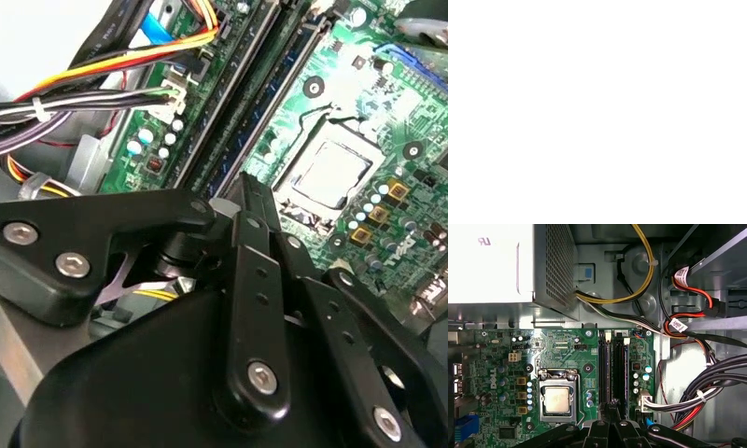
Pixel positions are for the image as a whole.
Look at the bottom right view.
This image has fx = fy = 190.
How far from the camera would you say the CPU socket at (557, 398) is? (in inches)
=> 8.9 in
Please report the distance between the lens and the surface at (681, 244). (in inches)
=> 7.5 in
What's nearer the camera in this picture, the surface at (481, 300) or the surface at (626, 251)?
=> The surface at (481, 300)
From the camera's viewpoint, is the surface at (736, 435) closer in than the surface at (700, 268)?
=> Nope
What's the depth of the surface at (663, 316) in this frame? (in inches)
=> 9.0 in
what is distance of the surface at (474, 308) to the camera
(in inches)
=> 4.3 in
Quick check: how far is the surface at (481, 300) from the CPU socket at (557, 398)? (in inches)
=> 6.5 in
